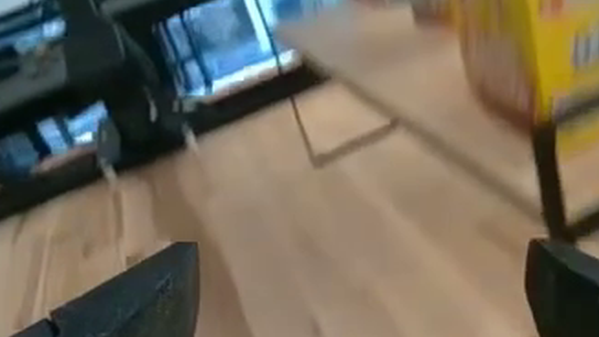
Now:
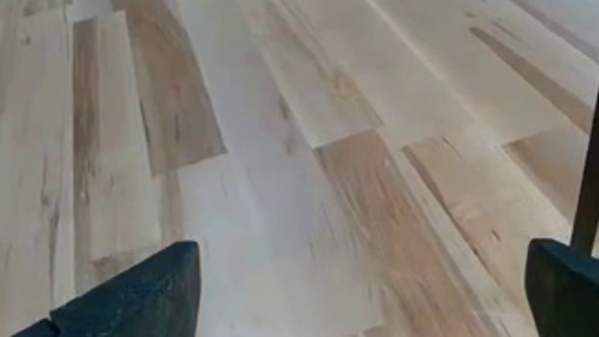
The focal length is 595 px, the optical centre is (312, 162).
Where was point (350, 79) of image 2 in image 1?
[373, 290]
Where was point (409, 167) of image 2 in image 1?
out of view
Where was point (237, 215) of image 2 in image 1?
out of view
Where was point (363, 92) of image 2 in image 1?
[386, 302]
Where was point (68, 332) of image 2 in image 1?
on the gripper
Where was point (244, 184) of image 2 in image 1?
out of view
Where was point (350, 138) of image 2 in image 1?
out of view
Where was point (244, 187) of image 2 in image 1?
out of view
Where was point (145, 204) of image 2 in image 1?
out of view
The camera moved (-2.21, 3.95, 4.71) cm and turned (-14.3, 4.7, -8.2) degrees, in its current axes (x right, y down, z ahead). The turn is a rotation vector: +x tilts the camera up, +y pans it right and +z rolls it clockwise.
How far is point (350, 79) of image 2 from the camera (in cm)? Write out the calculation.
Same point in image 1: (373, 290)
Lens distortion: small
With the camera's turn undone = (373, 290) rotated by (14.3, -4.7, 8.2) degrees = (315, 143)
Shift in y = 143 - 79 = 64 px
Pixels from centre = 143 - 162 = -19 px
Depth = (focal length * move down - pixels from centre * move ahead) / shift = (595 * 3.95 - (-19) * 4.71) / 64 = (2350.25 - (-89.49)) / 64 = 2439.74 / 64 = 38.1 cm
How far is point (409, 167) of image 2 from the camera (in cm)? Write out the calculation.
Same point in image 1: out of view, so can't triangulate
Depth ~ 30.9 cm
